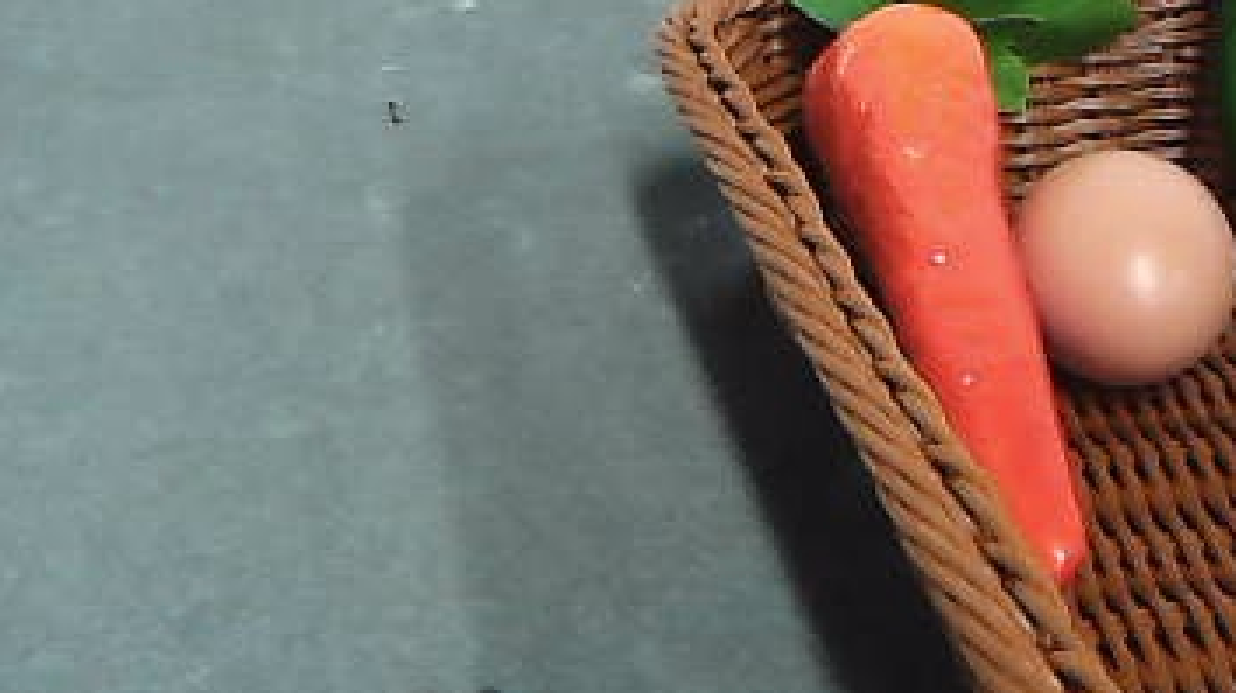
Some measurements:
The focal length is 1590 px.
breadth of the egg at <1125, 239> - 41 millimeters
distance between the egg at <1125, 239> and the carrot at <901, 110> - 52 millimeters
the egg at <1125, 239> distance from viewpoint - 319 millimeters
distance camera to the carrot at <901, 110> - 334 millimeters
